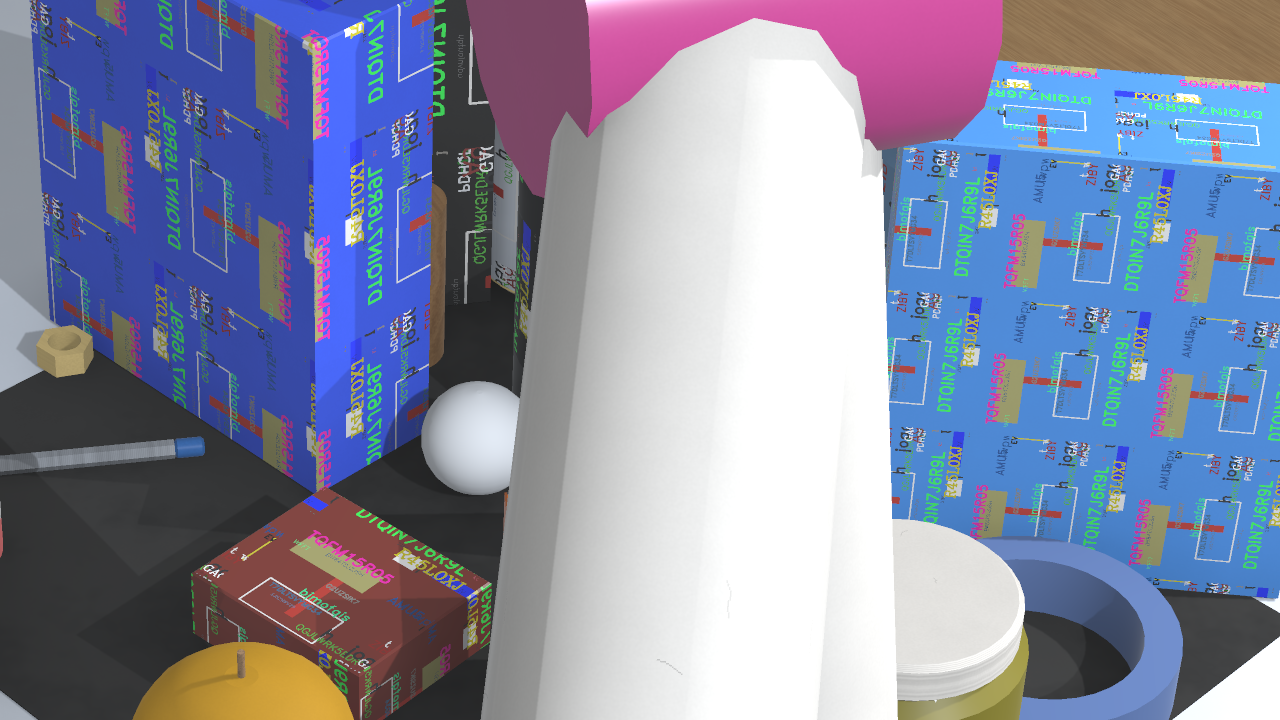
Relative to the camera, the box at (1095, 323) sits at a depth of 1.21 m.
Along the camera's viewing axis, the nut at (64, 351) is 1.34 m out.
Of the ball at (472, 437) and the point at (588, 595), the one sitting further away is the ball at (472, 437).
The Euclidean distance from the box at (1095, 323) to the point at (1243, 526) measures 0.11 m.
